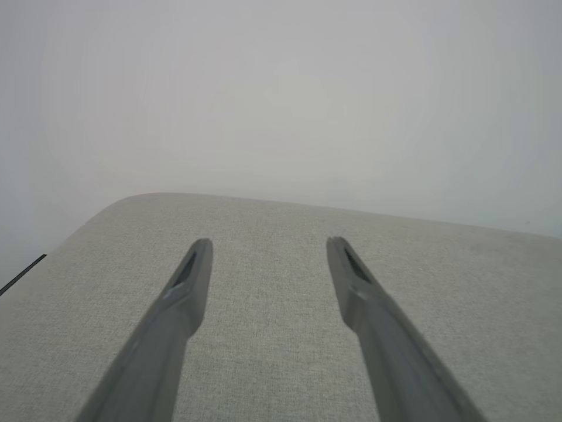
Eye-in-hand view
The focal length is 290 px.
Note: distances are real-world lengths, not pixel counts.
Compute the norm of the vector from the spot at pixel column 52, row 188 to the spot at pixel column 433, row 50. 88.9 cm
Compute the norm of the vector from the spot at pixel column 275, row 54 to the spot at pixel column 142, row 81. 27.0 cm
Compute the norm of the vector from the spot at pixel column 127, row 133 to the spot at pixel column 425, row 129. 63.4 cm
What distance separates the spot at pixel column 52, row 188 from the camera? 66.7 cm
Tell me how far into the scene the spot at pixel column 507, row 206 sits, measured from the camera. 68.8 cm
